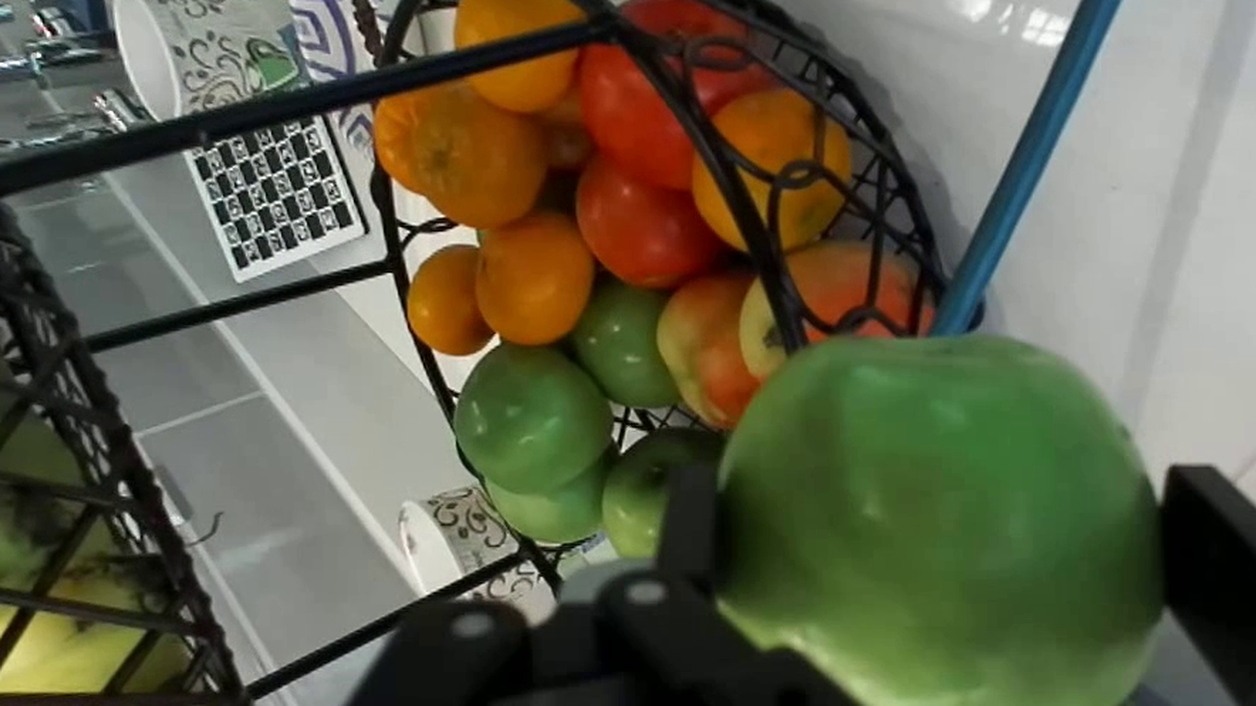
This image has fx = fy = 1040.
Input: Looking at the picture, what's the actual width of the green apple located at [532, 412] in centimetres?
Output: 6.5cm
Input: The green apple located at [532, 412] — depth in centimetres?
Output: 44.1cm
